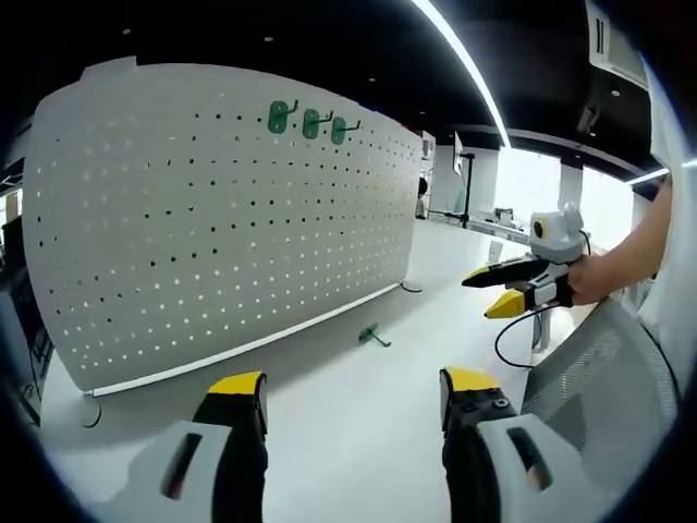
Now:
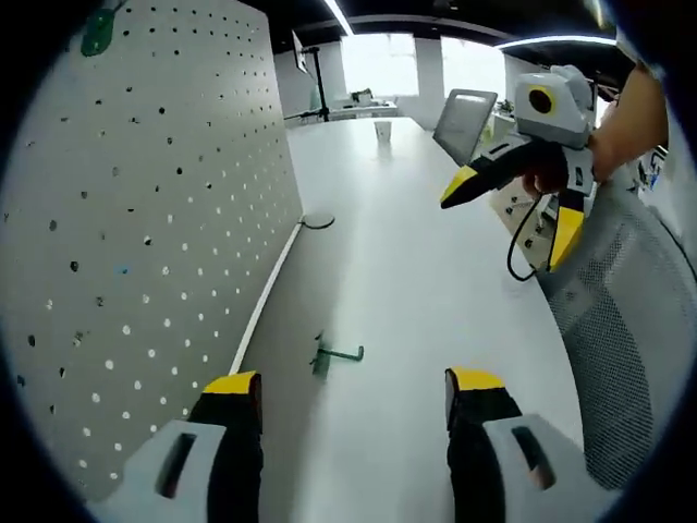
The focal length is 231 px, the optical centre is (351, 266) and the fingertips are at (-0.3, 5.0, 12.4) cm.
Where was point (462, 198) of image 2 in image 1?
[476, 284]
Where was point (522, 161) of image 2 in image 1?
[523, 271]
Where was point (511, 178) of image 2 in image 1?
[515, 281]
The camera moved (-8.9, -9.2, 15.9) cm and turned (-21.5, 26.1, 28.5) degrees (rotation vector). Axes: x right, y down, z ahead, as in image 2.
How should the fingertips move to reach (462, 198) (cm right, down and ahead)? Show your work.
Same point in image 1: (476, 284)
Lens distortion: too large to triangulate
Depth: about 18.3 cm
Right of the camera: about 9.9 cm
Down from the camera: about -6.0 cm
From the fingertips = (right, down, depth) - fingertips = (9.9, -6.0, 18.3) - (-0.3, 5.0, 12.4) = (10.2, -11.0, 5.9) cm
Between the fingers? no
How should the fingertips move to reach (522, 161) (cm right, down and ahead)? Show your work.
Same point in image 1: (523, 271)
Lens distortion: large, but it has little effect on this depth
With the camera's turn undone = (523, 271) rotated by (21.5, -26.1, -28.5) degrees = (370, 136)
Parallax in x = 370 - 522 = -152 px
Pixels from centre = 370 - 351 = 19 px
Depth = (focal length * move right - pixels from centre * move ahead) / parallax = (231 * (-8.9) - 19 * 15.9) / (-152) = (-2055.9 - 302.1) / (-152) = -2358 / (-152) = 15.5 cm
Right of the camera: about 15.9 cm
Down from the camera: about -9.7 cm
From the fingertips = (right, down, depth) - fingertips = (15.9, -9.7, 15.5) - (-0.3, 5.0, 12.4) = (16.2, -14.7, 3.1) cm
Between the fingers? no
